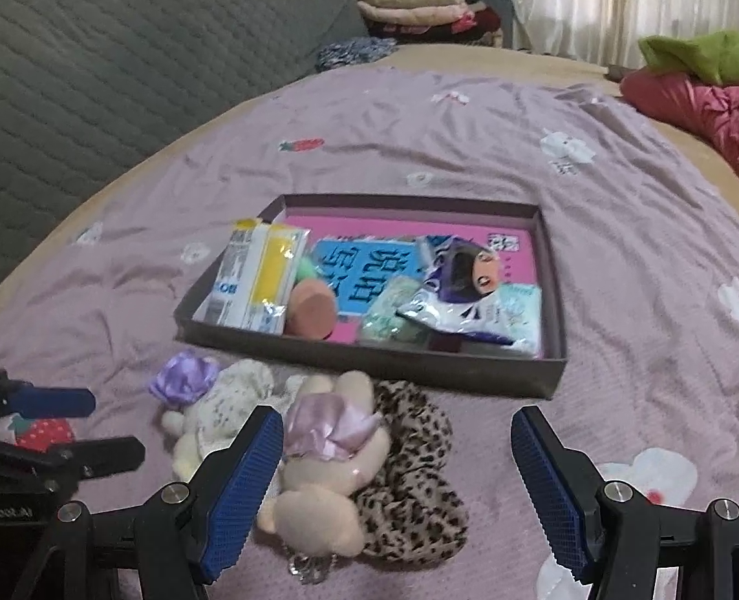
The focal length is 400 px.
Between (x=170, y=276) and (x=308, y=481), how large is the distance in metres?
0.303

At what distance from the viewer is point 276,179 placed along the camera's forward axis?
540 millimetres

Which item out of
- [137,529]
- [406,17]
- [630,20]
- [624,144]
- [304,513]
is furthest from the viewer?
[630,20]

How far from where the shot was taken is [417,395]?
24.4 cm

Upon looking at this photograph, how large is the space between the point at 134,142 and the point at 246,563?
0.790 meters

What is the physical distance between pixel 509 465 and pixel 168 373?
0.226 meters

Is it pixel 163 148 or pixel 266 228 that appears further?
pixel 163 148

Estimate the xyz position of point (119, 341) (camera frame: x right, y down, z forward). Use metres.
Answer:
(-0.232, 0.037, 0.317)

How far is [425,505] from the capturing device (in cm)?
18.8

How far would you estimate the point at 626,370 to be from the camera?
0.254 meters

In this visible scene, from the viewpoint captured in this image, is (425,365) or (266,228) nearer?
(425,365)

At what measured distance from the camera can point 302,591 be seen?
17.3 centimetres

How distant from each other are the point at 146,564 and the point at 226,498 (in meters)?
0.026

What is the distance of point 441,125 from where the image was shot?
0.627 m

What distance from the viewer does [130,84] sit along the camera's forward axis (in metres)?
0.627

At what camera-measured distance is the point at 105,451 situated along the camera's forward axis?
0.478 feet

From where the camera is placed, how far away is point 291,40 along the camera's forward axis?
110.0 centimetres

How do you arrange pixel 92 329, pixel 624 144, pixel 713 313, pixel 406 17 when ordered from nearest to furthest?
1. pixel 713 313
2. pixel 92 329
3. pixel 624 144
4. pixel 406 17

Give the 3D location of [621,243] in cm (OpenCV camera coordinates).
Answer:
(26.6, -6.2, 36.1)

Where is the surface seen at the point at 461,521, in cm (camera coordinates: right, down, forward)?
(4.5, 11.3, 17.7)

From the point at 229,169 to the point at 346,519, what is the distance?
551 millimetres

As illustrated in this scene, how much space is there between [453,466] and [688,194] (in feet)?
1.708

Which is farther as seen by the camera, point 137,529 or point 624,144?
point 624,144
